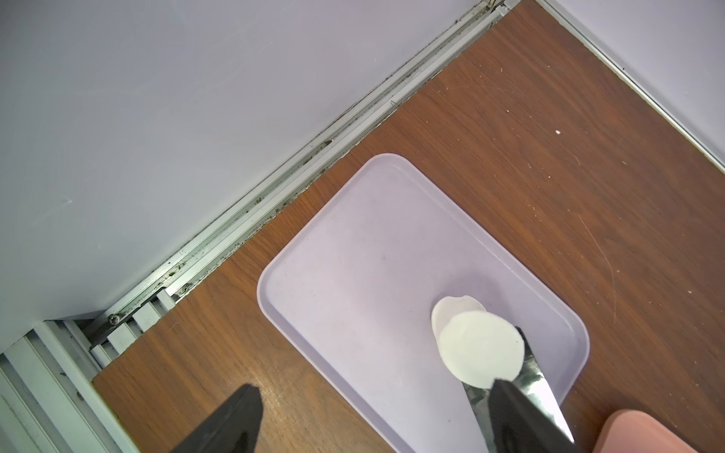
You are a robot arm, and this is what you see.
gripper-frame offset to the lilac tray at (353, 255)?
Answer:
Left by 0.4in / down by 2.2in / forward by 7.4in
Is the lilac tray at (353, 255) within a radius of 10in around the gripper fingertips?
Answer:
Yes
